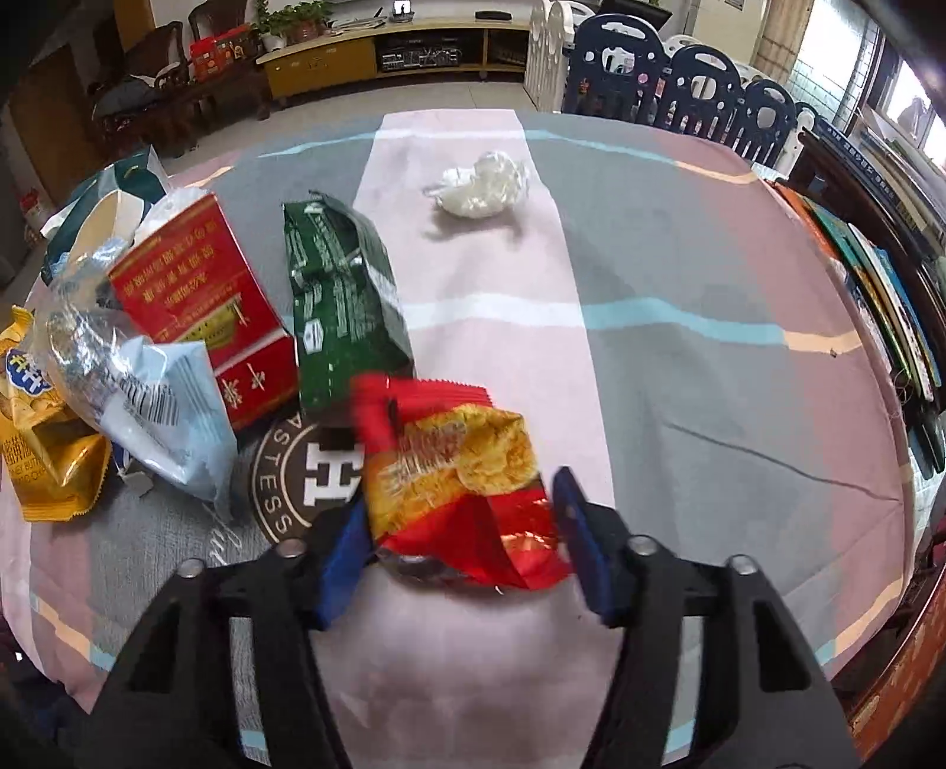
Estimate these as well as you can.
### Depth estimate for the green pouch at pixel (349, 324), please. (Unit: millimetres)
Around 127 mm.

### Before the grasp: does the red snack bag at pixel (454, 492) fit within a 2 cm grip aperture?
no

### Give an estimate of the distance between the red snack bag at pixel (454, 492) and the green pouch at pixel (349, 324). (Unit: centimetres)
Around 7.1 cm, point to point.

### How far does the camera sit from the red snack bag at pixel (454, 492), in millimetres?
Its depth is about 102 mm.

